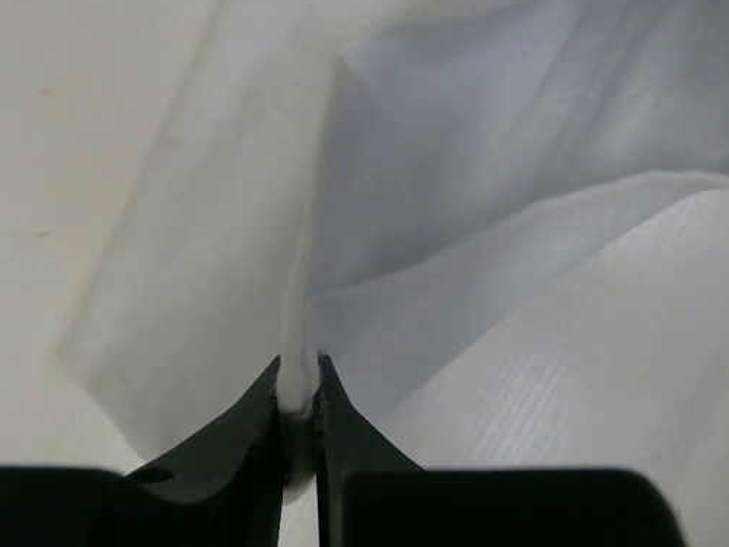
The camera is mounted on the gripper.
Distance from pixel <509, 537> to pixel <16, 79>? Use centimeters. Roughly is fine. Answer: That's roughly 30 cm.
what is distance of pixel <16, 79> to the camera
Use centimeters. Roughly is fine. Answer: Estimated at 25 cm.
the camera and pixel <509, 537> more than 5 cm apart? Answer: No.
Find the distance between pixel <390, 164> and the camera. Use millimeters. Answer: I'd say 259 mm.
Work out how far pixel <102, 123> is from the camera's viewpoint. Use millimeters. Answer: Approximately 258 mm.
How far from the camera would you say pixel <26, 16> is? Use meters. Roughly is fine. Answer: About 0.25 m from the camera.
